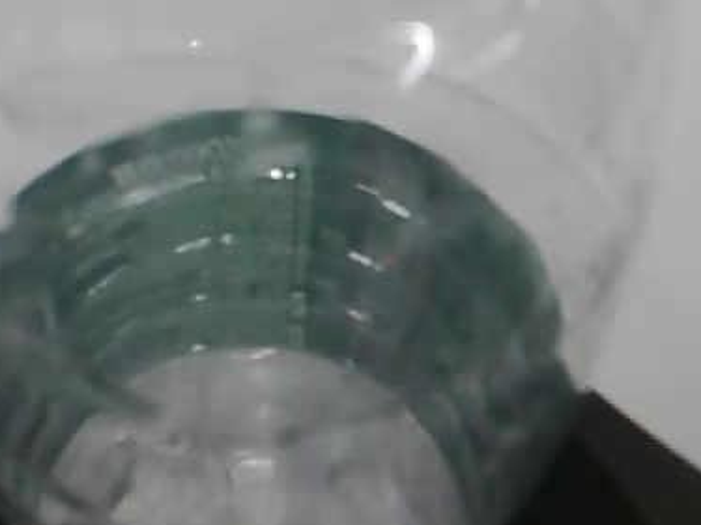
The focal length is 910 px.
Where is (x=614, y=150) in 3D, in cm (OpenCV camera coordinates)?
(6.6, -2.9, 23.9)

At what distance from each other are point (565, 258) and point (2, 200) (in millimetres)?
131

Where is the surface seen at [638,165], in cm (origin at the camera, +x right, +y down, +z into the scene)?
(7.1, -2.5, 23.6)

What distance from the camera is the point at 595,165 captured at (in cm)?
23.5

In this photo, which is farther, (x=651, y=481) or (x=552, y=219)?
(x=552, y=219)

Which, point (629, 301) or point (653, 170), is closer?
point (629, 301)

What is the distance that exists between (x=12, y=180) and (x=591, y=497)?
0.545 feet

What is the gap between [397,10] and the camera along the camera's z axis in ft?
0.910

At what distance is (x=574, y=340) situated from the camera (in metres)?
0.195

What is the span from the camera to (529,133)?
0.242 meters

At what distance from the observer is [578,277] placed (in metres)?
0.210

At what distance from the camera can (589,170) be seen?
23.4 cm

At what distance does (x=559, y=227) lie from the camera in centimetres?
22.0

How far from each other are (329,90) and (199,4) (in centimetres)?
5.7

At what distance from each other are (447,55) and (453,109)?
24 mm

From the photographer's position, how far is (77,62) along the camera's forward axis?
249mm

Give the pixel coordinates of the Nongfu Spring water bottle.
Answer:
(257, 339)
